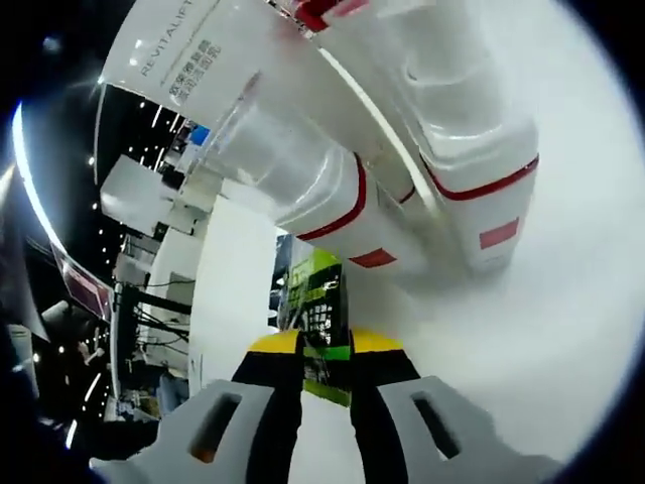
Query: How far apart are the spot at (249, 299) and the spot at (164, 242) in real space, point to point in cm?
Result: It comes to 183.2 cm.
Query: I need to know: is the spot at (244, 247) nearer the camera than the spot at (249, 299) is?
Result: no
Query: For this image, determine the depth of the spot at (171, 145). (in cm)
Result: I'd say 384.6 cm.
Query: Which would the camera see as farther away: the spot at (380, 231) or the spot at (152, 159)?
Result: The spot at (152, 159) is deeper.
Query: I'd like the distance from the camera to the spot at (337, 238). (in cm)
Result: About 6.8 cm from the camera.
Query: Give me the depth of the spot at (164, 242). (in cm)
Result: 149.9 cm.
